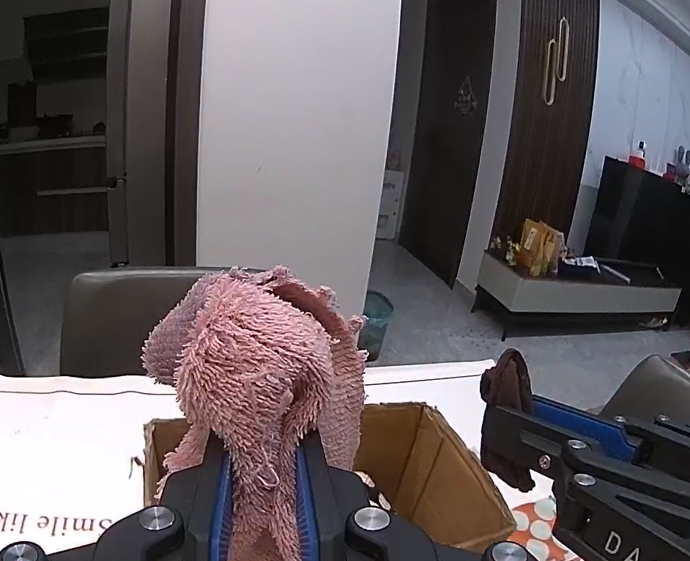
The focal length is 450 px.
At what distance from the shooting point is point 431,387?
0.67 metres

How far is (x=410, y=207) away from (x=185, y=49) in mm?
2743

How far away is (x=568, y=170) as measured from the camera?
102.95 inches

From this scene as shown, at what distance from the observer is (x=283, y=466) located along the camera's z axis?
0.330 ft

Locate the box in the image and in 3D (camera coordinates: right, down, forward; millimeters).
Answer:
(423, 474), at (75, 169, 372)

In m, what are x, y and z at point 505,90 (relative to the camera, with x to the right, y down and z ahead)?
(1.001, -1.135, 2.428)

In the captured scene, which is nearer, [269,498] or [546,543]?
[269,498]

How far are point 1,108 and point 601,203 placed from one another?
4.51 m

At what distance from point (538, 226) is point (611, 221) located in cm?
86.0

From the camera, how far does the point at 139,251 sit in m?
1.50

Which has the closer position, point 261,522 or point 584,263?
point 261,522

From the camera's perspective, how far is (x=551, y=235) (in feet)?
7.83

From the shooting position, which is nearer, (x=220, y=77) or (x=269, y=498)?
(x=269, y=498)

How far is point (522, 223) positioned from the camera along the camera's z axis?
104.50 inches

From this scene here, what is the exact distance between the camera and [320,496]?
0.08 metres

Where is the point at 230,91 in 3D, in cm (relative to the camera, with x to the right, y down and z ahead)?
(-31.4, -56.0, 120.9)

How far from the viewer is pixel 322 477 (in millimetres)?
85

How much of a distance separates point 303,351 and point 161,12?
1474 mm

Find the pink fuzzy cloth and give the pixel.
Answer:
[261,378]
